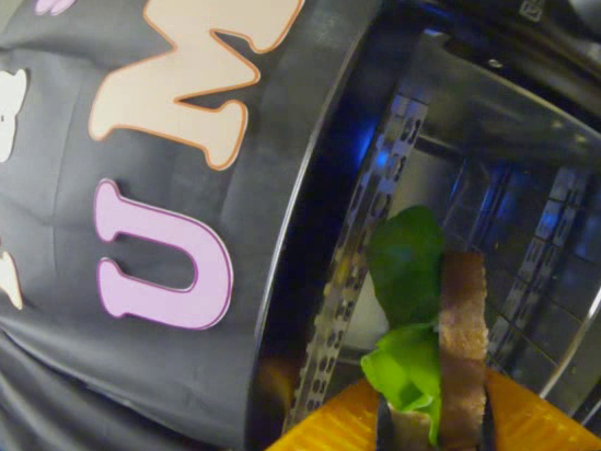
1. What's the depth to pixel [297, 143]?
55.6 centimetres
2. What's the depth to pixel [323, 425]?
9.3 centimetres
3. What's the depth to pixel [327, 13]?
49.3 centimetres
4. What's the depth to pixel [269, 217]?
59.2 centimetres
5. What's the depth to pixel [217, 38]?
51.2 centimetres
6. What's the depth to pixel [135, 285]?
65.1 centimetres
